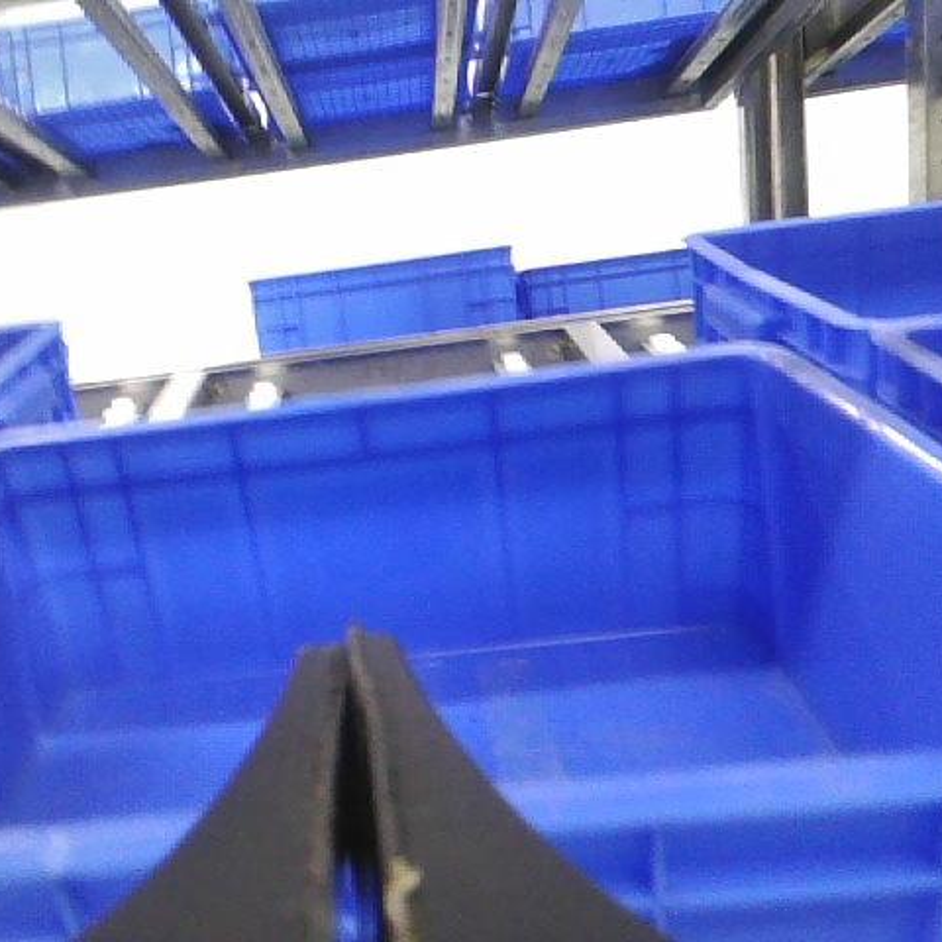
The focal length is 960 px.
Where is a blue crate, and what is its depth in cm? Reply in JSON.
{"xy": [420, 295], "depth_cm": 154.4}
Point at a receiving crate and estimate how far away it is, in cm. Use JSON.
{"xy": [778, 293], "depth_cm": 59.9}
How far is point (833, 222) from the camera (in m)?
0.791
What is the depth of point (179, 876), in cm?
6.9
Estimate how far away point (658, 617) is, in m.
0.543
